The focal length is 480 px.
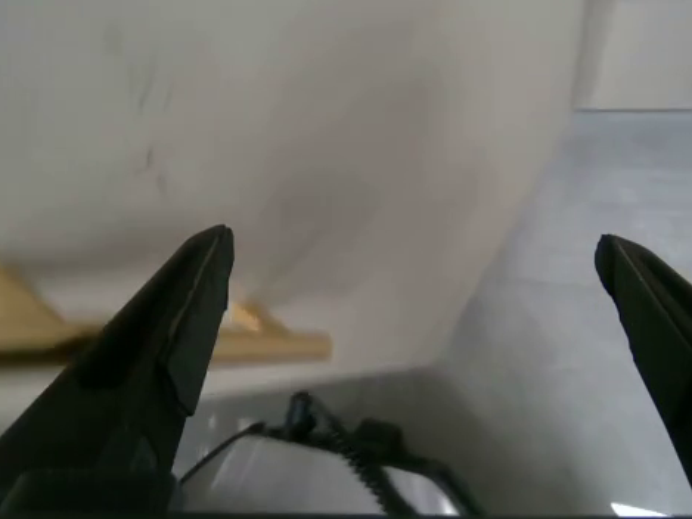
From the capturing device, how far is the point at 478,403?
2.381 ft

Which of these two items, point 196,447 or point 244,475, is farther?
point 196,447

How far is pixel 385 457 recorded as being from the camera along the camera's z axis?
0.536 meters

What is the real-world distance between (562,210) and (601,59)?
277mm

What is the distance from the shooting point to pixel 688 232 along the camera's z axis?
0.660 metres

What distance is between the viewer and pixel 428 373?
30.15 inches

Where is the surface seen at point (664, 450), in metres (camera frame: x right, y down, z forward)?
(0.438, 0.263, 0.631)

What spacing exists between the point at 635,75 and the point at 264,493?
623mm

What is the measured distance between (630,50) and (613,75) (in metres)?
0.049

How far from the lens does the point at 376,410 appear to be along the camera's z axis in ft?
2.566

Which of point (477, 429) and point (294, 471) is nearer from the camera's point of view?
point (294, 471)

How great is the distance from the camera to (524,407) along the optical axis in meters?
0.701

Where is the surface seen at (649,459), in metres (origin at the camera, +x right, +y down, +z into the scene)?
(0.418, 0.275, 0.632)

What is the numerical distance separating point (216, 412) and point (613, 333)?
26.46 inches

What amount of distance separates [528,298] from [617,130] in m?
0.293

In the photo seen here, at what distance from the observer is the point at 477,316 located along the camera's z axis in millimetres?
749

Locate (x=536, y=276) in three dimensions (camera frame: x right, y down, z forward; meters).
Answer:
(0.294, 0.026, 0.728)

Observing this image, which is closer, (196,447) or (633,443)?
(633,443)

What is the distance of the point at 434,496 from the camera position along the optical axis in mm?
492

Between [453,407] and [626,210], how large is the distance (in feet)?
1.307

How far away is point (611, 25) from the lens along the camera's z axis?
1.457 feet
